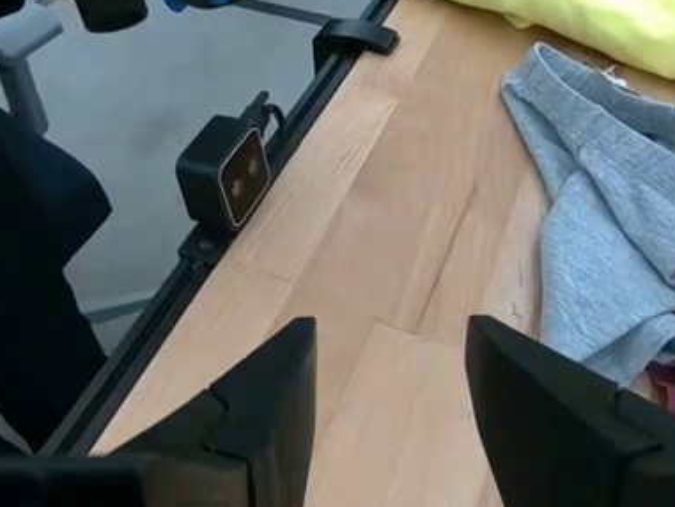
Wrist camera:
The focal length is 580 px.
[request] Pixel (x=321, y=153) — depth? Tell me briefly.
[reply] Depth: 36.1 centimeters.
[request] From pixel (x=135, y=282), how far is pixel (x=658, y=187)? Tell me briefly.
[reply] Close to 123.8 centimeters.
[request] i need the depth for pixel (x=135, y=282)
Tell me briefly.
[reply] It's about 134.4 centimeters away.
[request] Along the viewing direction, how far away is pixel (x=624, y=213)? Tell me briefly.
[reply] Pixel (x=624, y=213) sits about 29.3 centimeters away.
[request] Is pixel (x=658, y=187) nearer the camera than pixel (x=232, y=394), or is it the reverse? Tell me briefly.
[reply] Should be pixel (x=232, y=394).
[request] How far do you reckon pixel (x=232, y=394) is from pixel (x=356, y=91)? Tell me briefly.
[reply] They're about 35.3 centimeters apart.
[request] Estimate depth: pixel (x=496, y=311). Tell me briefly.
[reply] The depth is 29.2 centimeters.
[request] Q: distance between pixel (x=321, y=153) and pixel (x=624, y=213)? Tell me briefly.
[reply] They're about 17.8 centimeters apart.
